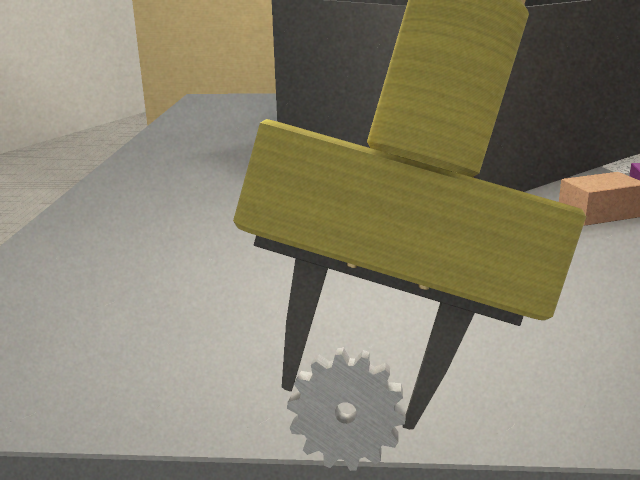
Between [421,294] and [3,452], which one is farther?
[3,452]

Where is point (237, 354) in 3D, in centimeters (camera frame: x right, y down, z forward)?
(-6.4, 8.8, 53.5)

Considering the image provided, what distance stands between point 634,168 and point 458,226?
2.111 ft

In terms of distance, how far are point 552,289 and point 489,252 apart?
0.032 metres

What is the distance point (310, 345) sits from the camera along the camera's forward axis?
545mm

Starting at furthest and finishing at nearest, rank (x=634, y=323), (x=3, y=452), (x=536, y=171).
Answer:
1. (x=536, y=171)
2. (x=634, y=323)
3. (x=3, y=452)

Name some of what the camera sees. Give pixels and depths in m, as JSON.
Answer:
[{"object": "gear", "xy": [339, 426], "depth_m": 0.333}]

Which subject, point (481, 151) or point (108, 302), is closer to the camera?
point (481, 151)

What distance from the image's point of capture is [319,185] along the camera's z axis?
1.025 ft

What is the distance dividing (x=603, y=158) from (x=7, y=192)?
250.6 cm

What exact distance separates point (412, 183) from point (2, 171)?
3.163 metres

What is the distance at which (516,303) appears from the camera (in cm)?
30.7

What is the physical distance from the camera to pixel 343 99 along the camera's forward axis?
944mm

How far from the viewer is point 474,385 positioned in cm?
49.1

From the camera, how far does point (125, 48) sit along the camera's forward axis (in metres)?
3.946

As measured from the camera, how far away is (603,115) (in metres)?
0.918

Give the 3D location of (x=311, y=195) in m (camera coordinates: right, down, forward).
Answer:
(-0.004, -0.020, 0.313)

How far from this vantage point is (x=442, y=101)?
11.64 inches
